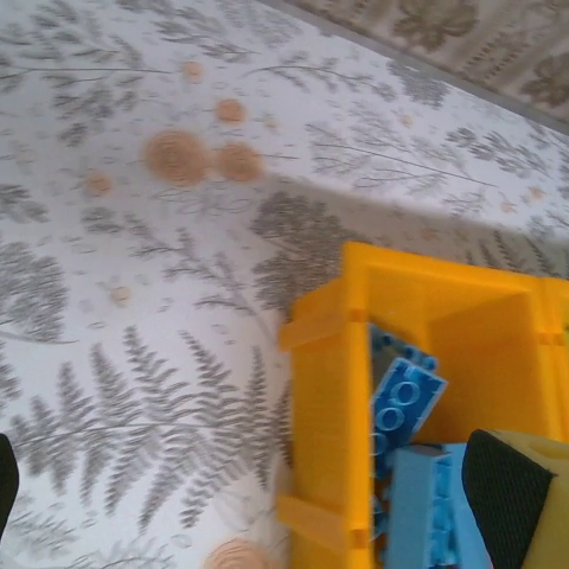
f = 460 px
To be in the horizontal centre of the wrist-camera image, the blue brick at x=408, y=391 would need to be nudged to the left.
For it to be horizontally centred in the picture, the orange-yellow bin at x=481, y=319 would have to travel to the left.
